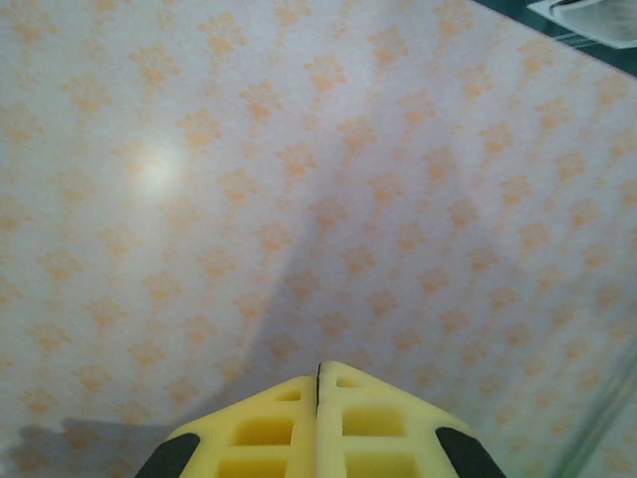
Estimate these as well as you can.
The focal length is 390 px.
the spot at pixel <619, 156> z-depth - 63.9 cm
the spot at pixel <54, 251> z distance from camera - 55.4 cm
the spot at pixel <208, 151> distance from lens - 54.2 cm
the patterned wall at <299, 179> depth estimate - 57.5 cm
